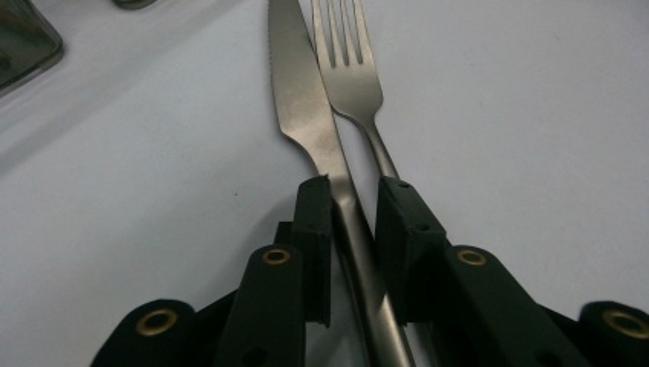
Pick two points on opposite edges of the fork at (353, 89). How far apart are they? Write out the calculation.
Real span ~ 2.2 cm
Edges: (327, 95), (378, 84)
Span in pixels = sqrt((378 - 327)**2 + (95 - 84)**2) = 52 px
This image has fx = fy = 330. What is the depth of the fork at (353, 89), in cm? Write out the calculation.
Distance = focal length * real span / span in pixels = 330 * 2.2 / 52 = 14.0 cm
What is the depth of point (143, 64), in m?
0.139
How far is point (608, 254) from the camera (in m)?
0.115
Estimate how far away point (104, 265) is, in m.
0.105
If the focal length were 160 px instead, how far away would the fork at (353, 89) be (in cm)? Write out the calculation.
Distance = focal length * real span / span in pixels = 160 * 2.2 / 52 = 6.8 cm
